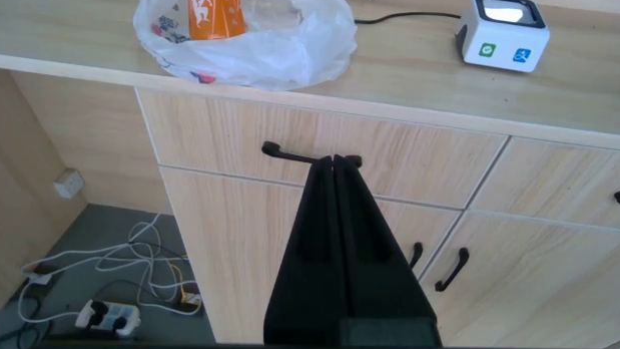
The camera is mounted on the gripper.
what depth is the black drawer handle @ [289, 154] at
approximately 0.430 m

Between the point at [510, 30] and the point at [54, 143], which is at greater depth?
the point at [54, 143]

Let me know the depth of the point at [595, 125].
approximately 0.383 m

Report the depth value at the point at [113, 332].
approximately 1.063 m

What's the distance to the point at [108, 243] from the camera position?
approximately 1.301 m

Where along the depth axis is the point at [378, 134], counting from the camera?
approximately 0.409 m

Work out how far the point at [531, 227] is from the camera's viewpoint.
approximately 0.484 m

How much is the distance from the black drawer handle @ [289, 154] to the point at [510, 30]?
approximately 0.329 m

